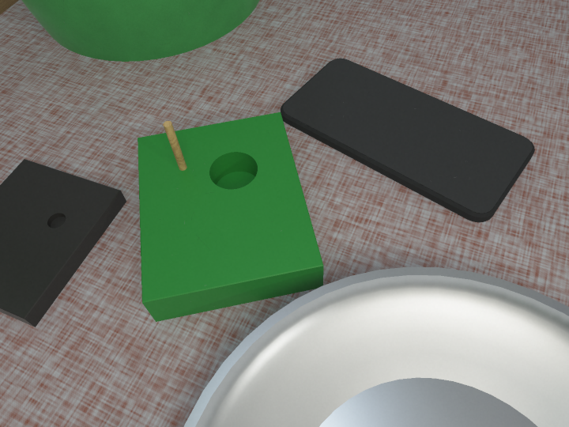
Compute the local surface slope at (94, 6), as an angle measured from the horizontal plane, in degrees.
83°.
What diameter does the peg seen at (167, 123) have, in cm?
0.5 centimetres.
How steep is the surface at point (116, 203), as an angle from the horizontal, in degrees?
89°.
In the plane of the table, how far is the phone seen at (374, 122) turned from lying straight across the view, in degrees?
39°.
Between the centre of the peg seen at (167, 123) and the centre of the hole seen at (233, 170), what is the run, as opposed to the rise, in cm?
3.1 centimetres.
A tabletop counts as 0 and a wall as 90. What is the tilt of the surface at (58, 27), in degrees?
80°.
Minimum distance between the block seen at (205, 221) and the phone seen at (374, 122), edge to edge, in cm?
1.2 centimetres.
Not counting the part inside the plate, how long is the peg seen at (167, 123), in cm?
3.6 centimetres.
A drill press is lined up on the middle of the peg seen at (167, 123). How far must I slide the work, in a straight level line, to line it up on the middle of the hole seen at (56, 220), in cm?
8.0 centimetres.
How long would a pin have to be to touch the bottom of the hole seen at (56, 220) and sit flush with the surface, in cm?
0.4 centimetres.
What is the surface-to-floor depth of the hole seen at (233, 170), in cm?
1.8 centimetres.
